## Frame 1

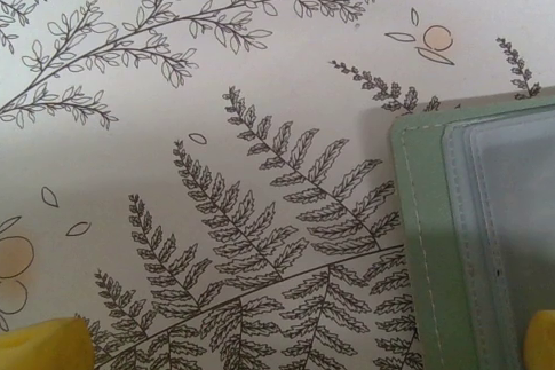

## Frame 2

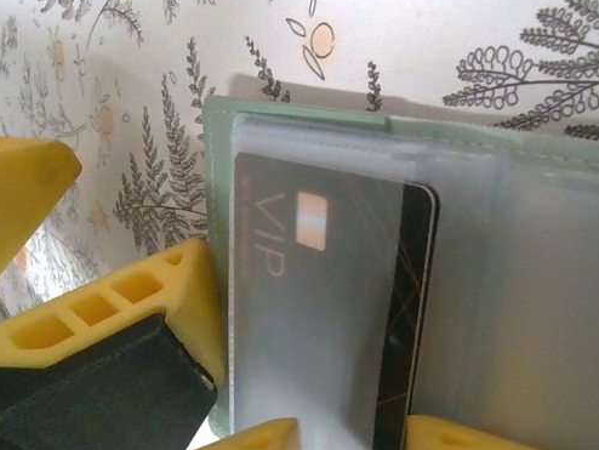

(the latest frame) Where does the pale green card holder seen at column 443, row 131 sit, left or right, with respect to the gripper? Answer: Right
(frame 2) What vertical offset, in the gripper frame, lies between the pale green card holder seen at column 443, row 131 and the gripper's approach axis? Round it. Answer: 6 cm up
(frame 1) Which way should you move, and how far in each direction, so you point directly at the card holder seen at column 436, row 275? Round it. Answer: 3 cm right, 1 cm up
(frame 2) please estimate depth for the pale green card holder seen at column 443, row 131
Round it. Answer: 8 cm
